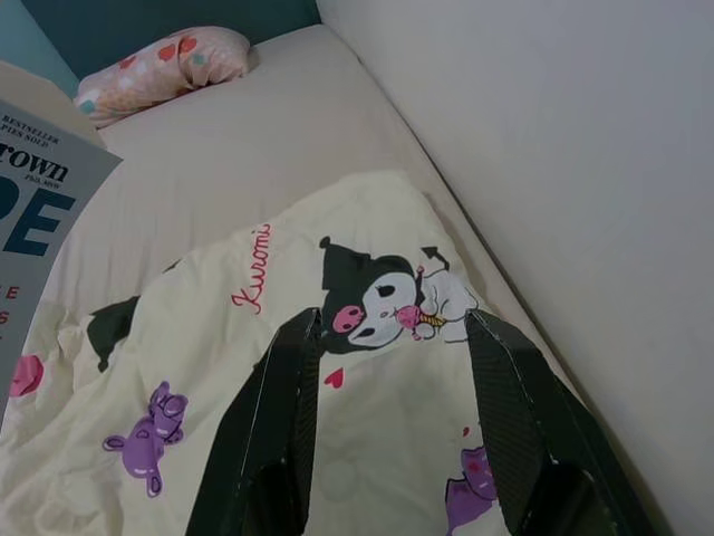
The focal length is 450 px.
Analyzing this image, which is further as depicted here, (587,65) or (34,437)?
(34,437)

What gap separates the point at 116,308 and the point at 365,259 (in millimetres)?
373

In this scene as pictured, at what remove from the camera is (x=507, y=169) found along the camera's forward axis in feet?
1.66

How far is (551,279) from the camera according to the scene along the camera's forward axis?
0.49 m

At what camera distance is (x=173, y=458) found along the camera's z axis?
0.48 m

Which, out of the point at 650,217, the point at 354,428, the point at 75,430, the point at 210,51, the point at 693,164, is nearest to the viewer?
the point at 693,164

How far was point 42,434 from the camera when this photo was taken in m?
0.56

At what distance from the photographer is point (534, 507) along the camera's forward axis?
0.244 feet

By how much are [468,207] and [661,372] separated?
392 millimetres

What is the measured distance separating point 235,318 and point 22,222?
1.178ft

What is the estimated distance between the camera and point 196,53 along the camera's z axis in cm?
134.6

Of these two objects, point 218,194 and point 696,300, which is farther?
point 218,194

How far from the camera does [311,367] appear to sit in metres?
0.10

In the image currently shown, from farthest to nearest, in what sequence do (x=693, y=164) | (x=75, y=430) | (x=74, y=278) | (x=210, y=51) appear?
(x=210, y=51), (x=74, y=278), (x=75, y=430), (x=693, y=164)

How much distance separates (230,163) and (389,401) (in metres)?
0.67

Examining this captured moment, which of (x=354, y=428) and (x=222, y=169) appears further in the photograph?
(x=222, y=169)

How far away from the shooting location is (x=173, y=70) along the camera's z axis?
1.36m

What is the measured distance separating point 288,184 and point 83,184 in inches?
22.80

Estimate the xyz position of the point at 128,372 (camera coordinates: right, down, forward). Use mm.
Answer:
(-273, 128, 572)

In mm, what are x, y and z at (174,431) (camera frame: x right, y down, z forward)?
(-189, 175, 499)

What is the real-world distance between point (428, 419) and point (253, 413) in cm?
38.6

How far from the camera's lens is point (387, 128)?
2.894 feet

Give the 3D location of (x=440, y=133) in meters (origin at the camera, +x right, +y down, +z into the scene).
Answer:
(0.138, -0.207, 0.711)
